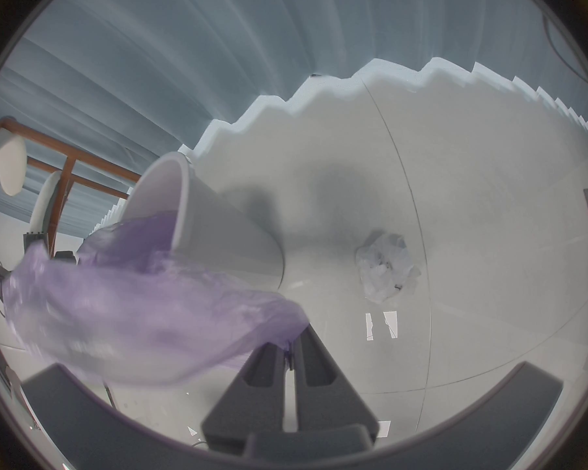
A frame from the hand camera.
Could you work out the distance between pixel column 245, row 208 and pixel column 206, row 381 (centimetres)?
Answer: 50
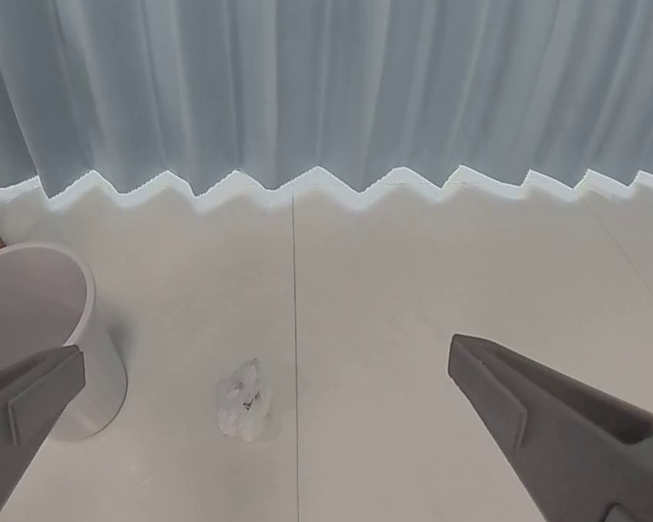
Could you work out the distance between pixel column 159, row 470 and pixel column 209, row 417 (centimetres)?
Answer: 11
